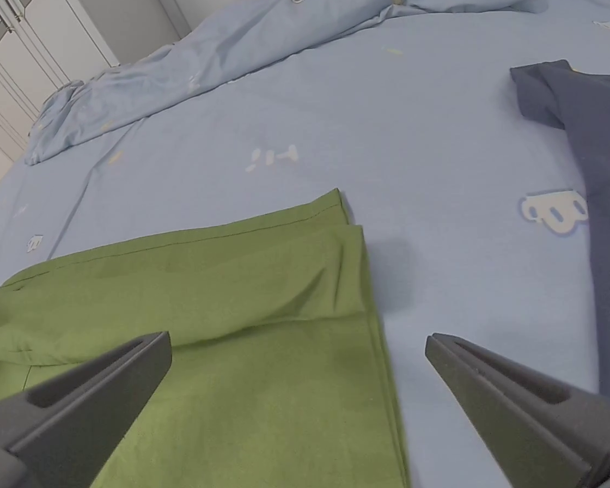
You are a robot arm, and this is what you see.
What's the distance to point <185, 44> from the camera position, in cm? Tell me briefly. Around 45.2 cm.
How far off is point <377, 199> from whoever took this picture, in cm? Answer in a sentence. I'd estimate 19.1 cm.
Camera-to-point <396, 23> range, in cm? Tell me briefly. 35.0 cm, roughly.
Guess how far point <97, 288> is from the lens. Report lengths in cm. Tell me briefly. 21.4 cm.
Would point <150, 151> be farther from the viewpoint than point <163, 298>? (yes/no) Yes.
